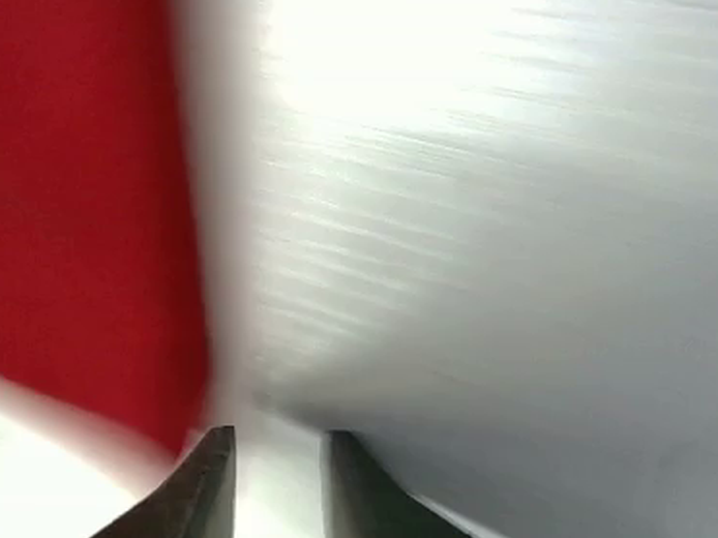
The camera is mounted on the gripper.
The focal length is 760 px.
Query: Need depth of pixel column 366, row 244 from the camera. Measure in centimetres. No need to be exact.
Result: 12 centimeters.
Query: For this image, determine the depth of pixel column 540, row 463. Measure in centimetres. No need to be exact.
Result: Somewhere near 13 centimeters.
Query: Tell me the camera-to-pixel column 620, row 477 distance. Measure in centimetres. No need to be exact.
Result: Close to 12 centimeters.
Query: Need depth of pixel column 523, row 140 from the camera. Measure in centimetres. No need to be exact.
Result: 10 centimeters from the camera.
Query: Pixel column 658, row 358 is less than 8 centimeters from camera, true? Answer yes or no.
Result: no
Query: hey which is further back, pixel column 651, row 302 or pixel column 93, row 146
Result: Pixel column 93, row 146 is further away.
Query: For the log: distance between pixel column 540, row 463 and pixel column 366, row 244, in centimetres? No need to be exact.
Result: It's about 5 centimeters.
